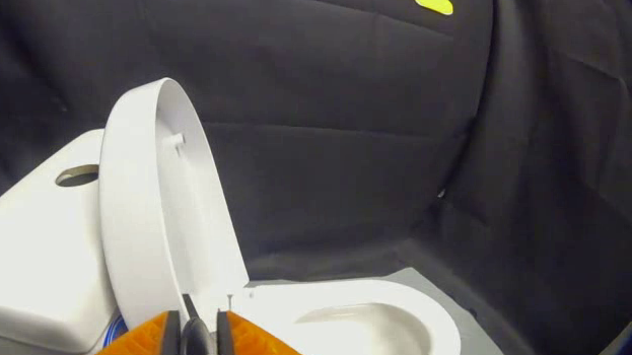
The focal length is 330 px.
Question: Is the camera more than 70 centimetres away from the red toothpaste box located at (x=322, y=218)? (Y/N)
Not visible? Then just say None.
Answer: None

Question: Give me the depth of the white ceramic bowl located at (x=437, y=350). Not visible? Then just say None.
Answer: That's 47.6 centimetres.

